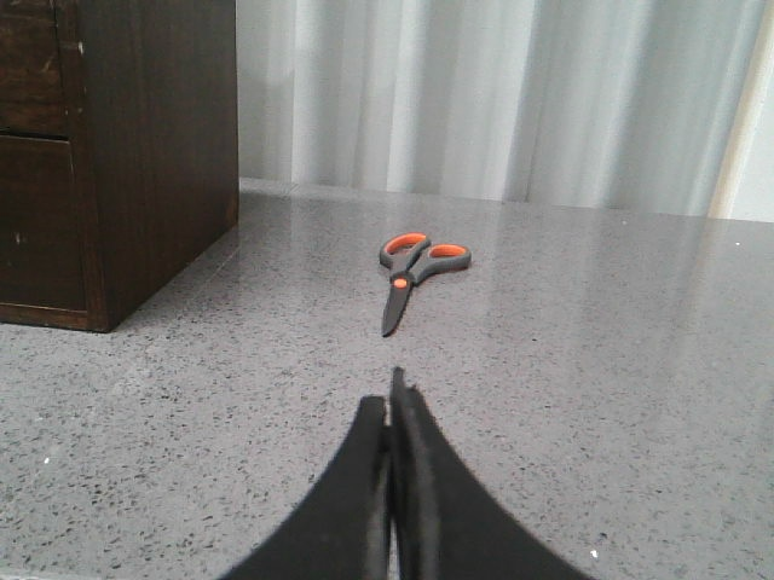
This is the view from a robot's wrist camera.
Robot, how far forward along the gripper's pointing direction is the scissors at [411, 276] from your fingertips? Around 34.2 cm to go.
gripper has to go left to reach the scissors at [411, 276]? No
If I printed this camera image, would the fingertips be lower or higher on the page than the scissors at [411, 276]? The fingertips are lower in the camera image.
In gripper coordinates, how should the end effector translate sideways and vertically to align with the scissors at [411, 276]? Move 1.7 cm right and 9.4 cm down.
